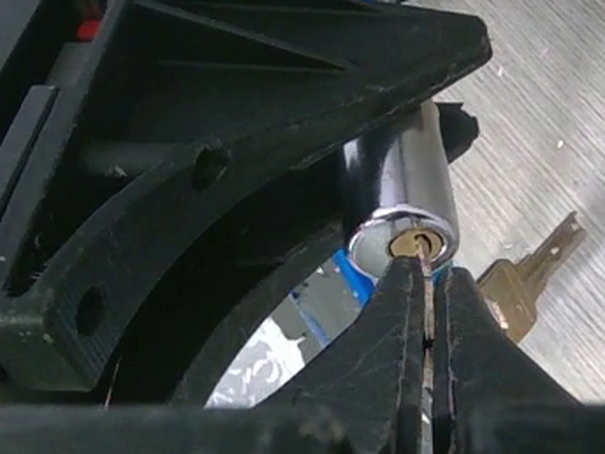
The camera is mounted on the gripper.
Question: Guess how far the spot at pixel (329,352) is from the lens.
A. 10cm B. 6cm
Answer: A

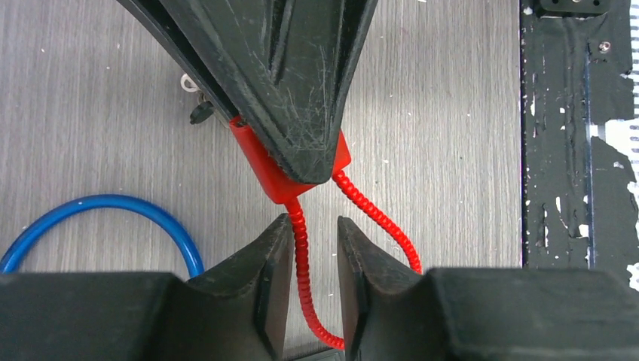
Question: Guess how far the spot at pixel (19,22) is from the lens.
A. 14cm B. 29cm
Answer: B

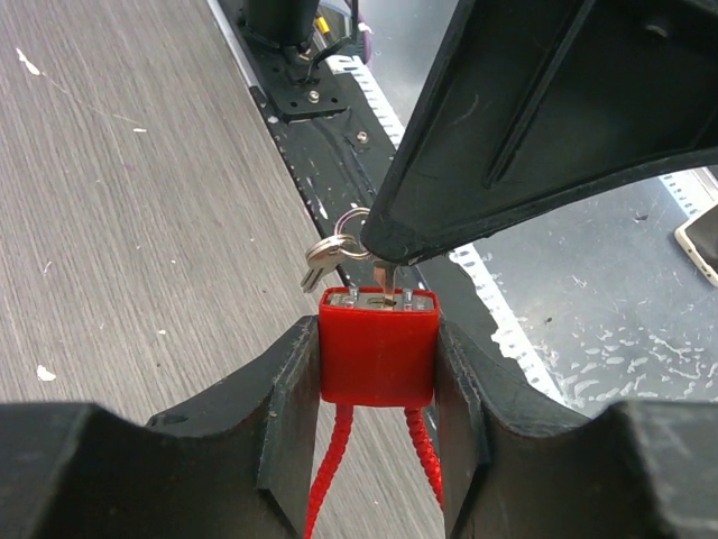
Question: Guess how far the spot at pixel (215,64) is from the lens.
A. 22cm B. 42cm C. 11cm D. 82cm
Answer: B

